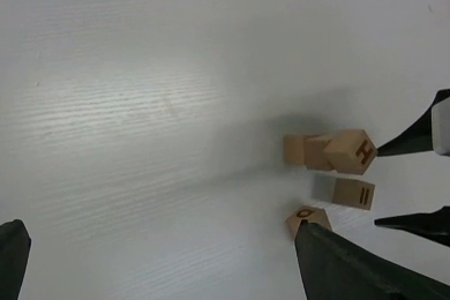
* **width (the small wood block at [351, 152]):** 41 mm
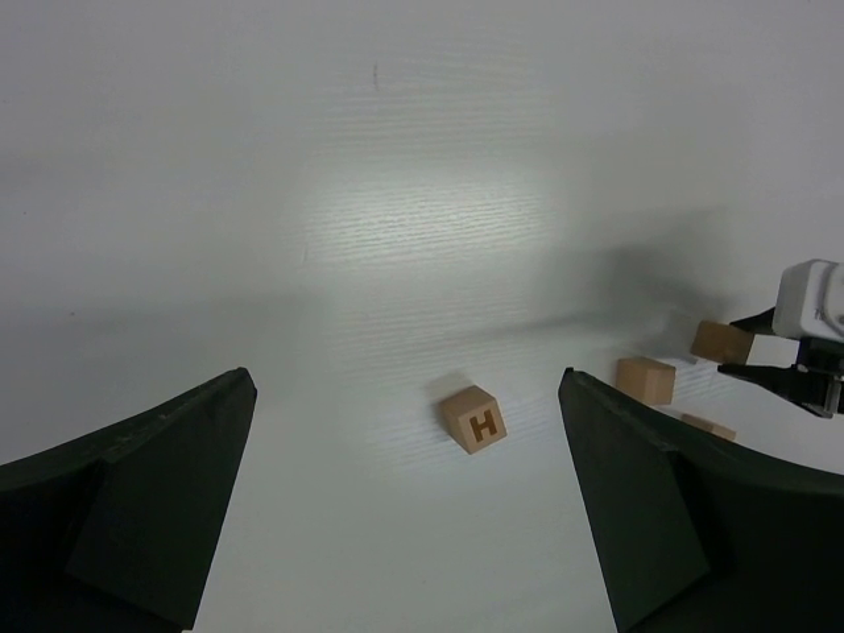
* **width (the small light-brown wooden cube at [472, 418]):** 37 mm
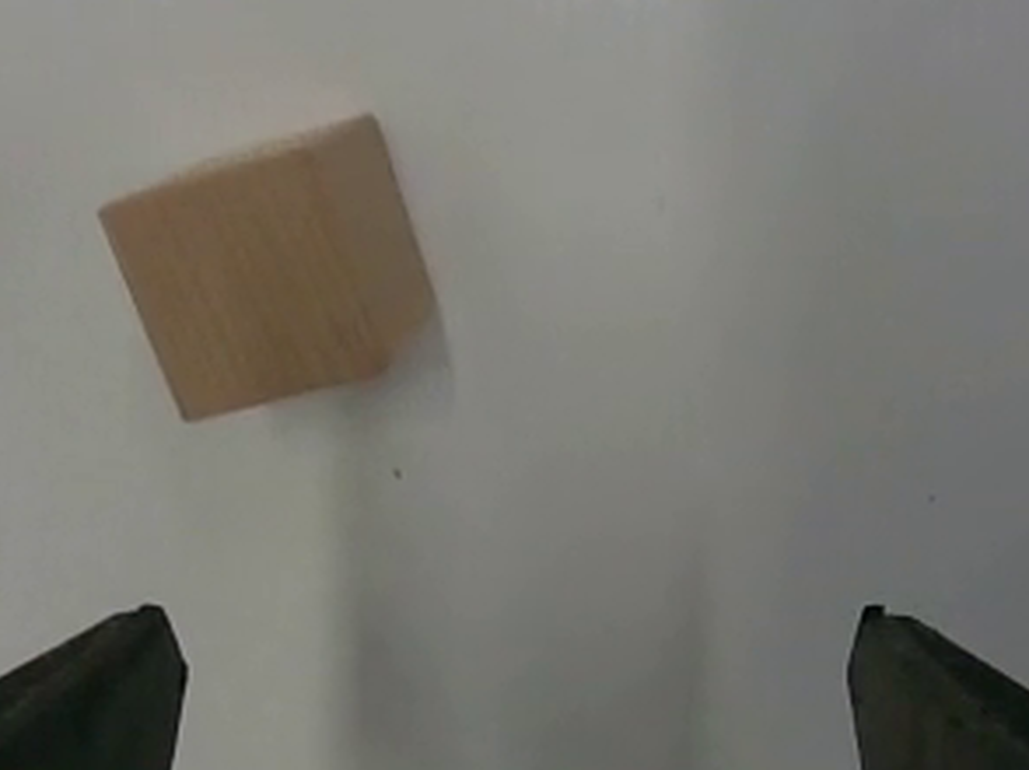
* **width (the plain light-brown wood block at [271, 271]):** 37 mm
